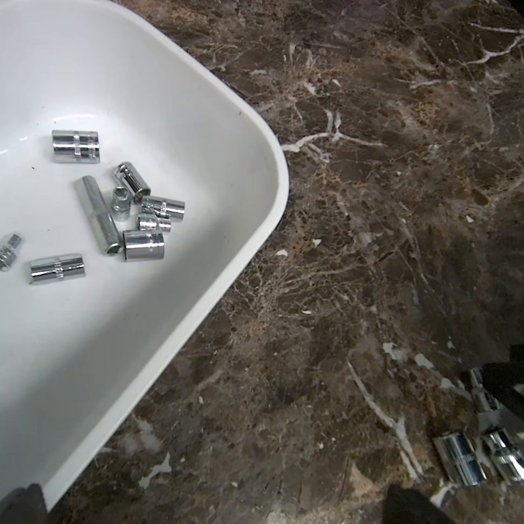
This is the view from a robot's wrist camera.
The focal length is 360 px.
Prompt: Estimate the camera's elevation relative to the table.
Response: The lens's height over the table is 191 millimeters.

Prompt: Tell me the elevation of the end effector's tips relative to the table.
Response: The tool tip's height over the table is 87 millimeters.

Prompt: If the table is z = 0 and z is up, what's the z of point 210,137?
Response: Relative to the table, the height of point 210,137 is 46 millimeters.

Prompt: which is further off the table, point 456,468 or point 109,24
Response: Of point 456,468 and point 109,24, point 109,24 is higher.

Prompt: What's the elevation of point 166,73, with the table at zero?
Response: Relative to the table, the height of point 166,73 is 58 millimeters.

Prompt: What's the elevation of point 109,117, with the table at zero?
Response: Measured up from the table, point 109,117 is at 15 millimeters.

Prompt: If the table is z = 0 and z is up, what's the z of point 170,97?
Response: Point 170,97 is 49 millimeters above the table.

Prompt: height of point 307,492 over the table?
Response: Point 307,492 is 0 millimeters above the table.

